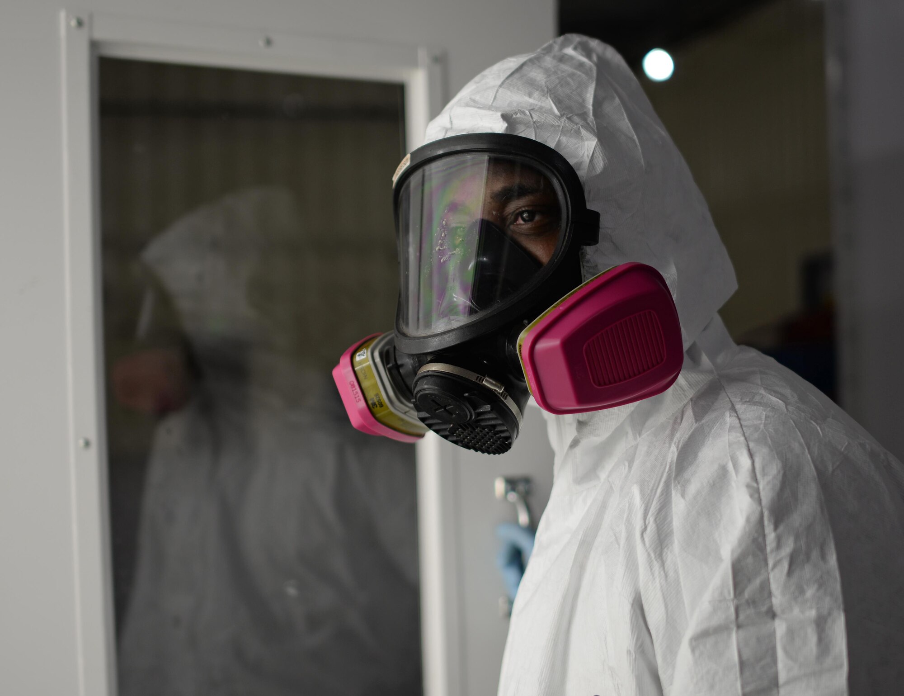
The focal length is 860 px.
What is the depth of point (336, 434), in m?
0.91
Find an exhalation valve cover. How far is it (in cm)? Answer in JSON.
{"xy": [466, 408], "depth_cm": 61.4}
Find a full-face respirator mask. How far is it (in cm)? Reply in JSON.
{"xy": [503, 302], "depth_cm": 60.1}
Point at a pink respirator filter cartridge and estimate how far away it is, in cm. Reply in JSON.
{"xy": [604, 343], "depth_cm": 57.1}
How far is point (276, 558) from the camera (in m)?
0.89
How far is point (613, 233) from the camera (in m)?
0.63
